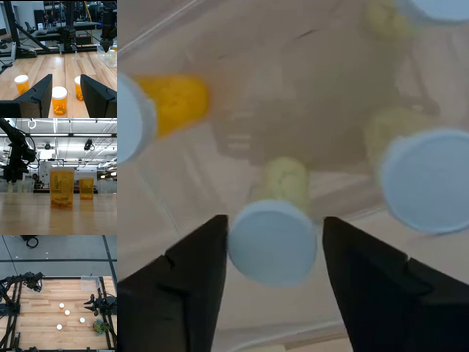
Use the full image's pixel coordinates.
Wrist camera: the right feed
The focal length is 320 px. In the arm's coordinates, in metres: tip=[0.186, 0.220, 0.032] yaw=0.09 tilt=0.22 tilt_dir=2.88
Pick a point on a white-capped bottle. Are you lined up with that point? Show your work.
White-capped bottle: pixel (272, 239)
Where the gripper would land: (281, 233)
Offset right in the picture ≈ -0.002 m
Offset up in the picture ≈ 0.005 m
Picture right, in the arm's axes = (cos(yaw), sin(yaw)) = (cos(0.09), sin(0.09)) = (0.996, 0.090)
Picture up, in the arm's axes = (-sin(yaw), cos(yaw)) = (-0.090, 0.996)
Move = offset right × picture right + offset up × picture up = -0.002 × (0.996, 0.090) + 0.005 × (-0.090, 0.996) = (-0.002, 0.005) m
New position = tip + move = (0.186, 0.220) + (-0.002, 0.005) = (0.184, 0.225) m
Distance to move = √((-0.002)² + 0.005²) = 0.005 m
Lined up (within 0.02 m)? 0.005 < 0.02, so yes
